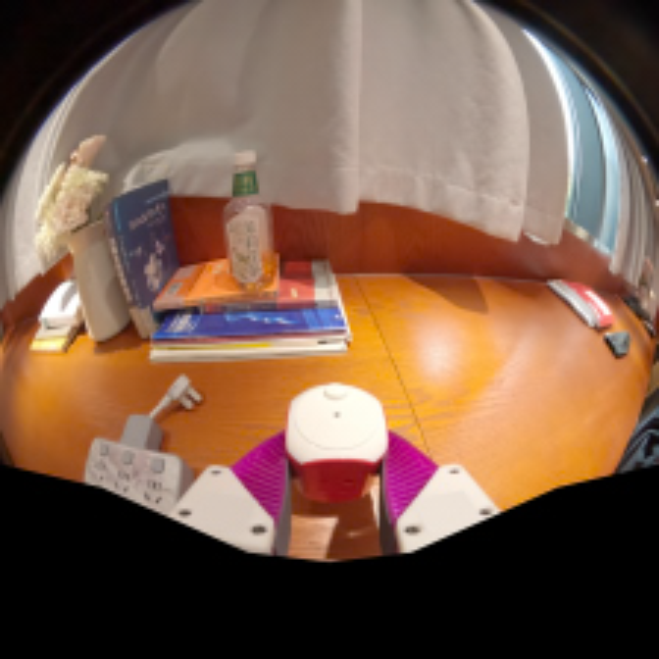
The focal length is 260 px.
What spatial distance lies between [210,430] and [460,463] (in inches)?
10.54

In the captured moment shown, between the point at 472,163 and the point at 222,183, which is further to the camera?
the point at 222,183

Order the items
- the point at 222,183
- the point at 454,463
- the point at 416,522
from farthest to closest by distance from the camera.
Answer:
the point at 222,183
the point at 454,463
the point at 416,522

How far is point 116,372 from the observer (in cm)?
28.8

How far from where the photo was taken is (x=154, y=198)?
0.997 feet

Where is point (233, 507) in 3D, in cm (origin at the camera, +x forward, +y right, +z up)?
(6.9, -3.4, -6.3)

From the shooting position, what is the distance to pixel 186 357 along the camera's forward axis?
12.48 inches

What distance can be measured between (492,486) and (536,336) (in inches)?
13.58

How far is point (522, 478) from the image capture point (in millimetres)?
183

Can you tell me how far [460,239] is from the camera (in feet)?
1.654

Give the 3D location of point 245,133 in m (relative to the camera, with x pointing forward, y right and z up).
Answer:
(0.334, -0.148, 0.342)

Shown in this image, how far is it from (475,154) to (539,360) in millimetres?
364

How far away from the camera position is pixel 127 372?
292mm

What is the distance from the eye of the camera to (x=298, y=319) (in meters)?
0.359

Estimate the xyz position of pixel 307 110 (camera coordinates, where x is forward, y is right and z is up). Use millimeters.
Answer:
(249, -30, 294)

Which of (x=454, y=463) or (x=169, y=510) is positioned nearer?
(x=169, y=510)

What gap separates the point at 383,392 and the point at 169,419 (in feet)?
0.849

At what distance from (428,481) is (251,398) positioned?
0.234 meters

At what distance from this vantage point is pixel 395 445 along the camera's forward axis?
0.401 feet

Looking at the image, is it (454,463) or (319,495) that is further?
(454,463)

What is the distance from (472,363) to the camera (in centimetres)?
33.2

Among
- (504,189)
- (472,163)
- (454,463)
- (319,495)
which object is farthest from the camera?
(472,163)

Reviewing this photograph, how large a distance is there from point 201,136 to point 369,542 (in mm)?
620
